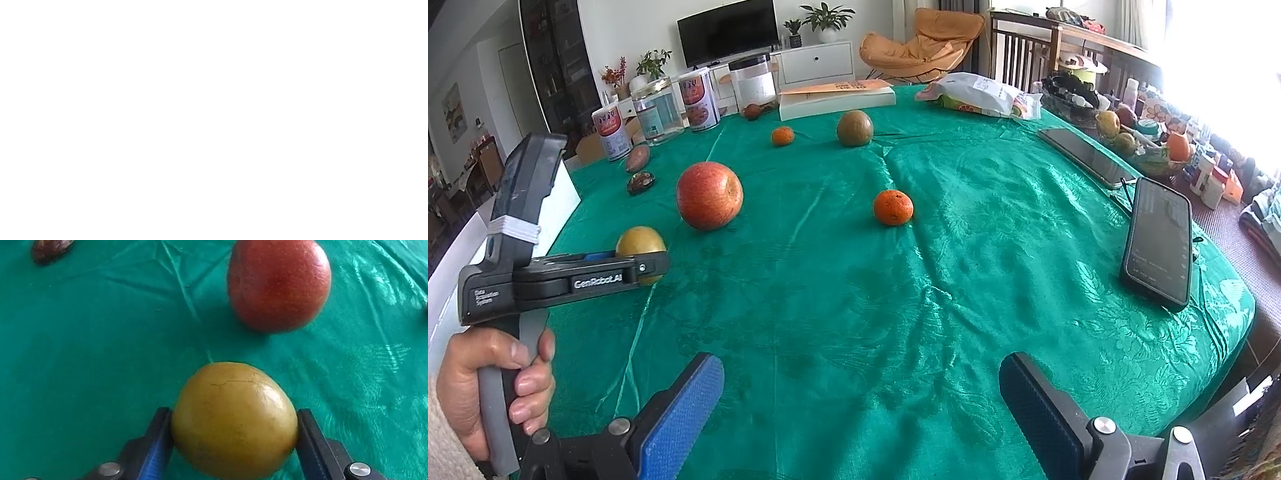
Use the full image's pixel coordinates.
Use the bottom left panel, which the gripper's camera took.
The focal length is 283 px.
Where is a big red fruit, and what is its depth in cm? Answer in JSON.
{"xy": [279, 284], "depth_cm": 14.7}
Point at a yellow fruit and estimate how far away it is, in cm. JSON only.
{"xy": [234, 421], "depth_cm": 9.3}
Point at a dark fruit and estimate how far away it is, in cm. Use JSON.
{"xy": [52, 245], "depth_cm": 20.9}
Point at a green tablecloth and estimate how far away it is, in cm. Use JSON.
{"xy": [53, 337], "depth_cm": 17.0}
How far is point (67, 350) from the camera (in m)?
0.165
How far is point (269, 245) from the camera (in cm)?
14.7
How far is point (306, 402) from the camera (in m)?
0.160
